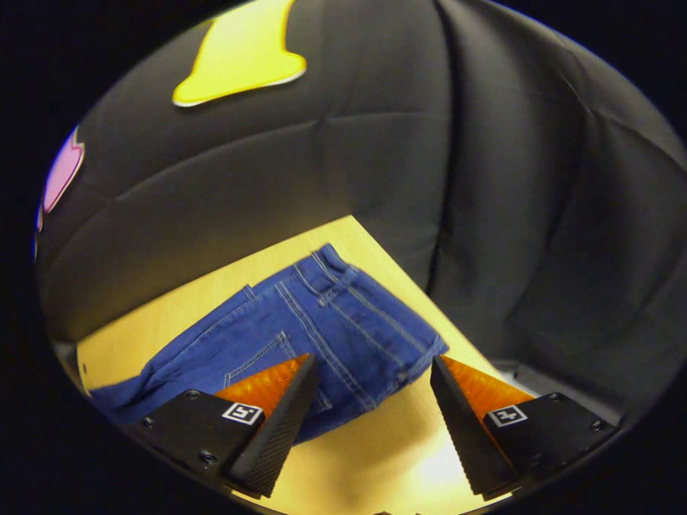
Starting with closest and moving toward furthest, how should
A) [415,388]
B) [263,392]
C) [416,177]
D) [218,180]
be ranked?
[263,392]
[415,388]
[218,180]
[416,177]

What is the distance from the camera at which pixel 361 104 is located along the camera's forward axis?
0.783 ft

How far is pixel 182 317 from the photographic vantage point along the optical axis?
1.057 feet

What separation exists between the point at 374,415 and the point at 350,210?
0.342 m

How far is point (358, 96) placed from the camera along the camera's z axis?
229 mm

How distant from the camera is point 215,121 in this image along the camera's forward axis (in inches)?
7.33

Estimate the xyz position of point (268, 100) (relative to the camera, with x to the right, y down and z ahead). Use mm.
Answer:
(-95, -204, 195)

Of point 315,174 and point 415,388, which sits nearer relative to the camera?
point 415,388

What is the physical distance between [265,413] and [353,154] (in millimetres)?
336

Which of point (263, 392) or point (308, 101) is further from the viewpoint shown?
point (308, 101)

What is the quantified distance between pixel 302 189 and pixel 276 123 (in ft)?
0.394

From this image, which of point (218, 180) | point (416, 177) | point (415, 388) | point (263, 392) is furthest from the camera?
point (416, 177)

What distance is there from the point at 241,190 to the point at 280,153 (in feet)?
0.250

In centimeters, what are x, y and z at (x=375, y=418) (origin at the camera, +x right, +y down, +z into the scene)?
(2.5, 17.5, 16.8)

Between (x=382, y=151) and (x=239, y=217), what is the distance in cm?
23.9

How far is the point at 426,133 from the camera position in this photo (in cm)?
30.8

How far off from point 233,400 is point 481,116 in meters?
0.545

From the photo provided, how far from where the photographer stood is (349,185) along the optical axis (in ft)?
1.126

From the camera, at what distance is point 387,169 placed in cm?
34.2

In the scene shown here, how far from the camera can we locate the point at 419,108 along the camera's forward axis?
0.873ft

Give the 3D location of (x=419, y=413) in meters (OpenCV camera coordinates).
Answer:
(0.068, 0.171, 0.163)

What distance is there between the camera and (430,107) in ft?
0.882

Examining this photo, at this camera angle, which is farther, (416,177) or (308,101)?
(416,177)
